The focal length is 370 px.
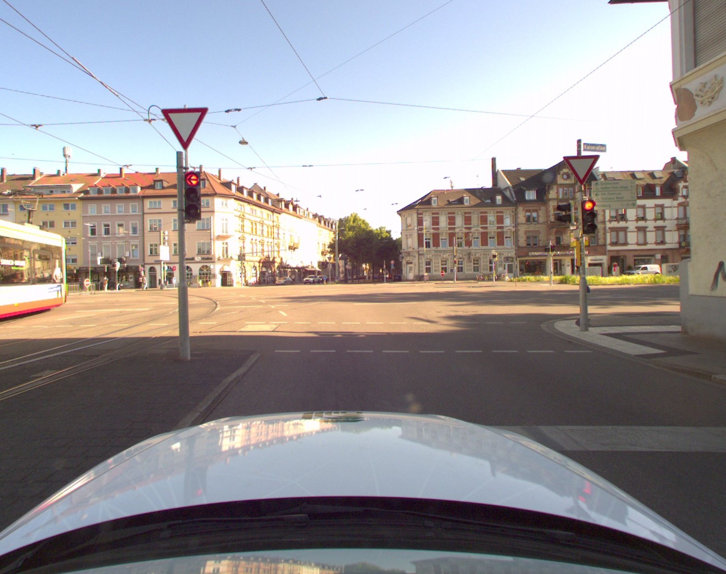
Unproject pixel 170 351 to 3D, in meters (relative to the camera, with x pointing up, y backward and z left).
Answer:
(-1.18, -6.67, 3.62)

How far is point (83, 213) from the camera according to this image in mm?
53847

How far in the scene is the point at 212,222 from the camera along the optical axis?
55482 mm

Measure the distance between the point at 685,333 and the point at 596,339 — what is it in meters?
1.71

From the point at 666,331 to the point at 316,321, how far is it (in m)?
8.18

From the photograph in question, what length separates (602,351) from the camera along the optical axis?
7.50 metres

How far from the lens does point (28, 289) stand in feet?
39.1

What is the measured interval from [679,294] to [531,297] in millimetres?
11148

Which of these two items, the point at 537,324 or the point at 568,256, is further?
the point at 568,256

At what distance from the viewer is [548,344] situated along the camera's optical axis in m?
8.02

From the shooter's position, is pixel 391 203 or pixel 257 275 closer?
pixel 391 203

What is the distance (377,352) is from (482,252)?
55.4 meters

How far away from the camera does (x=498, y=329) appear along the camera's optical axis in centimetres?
990

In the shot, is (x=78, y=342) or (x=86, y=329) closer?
(x=78, y=342)

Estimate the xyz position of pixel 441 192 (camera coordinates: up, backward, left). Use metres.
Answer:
(15.53, -62.39, -12.77)

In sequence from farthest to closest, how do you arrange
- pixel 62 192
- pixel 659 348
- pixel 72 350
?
pixel 62 192
pixel 659 348
pixel 72 350

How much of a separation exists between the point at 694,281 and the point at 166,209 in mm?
61194

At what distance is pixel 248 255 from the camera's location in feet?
203

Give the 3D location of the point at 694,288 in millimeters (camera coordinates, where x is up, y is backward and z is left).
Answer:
(1, -8178, -6607)

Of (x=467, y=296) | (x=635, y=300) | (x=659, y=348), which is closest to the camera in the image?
(x=659, y=348)

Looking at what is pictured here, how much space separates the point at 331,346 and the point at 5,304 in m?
11.0

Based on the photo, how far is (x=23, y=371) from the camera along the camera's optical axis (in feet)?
17.0

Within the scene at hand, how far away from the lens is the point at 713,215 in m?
7.74
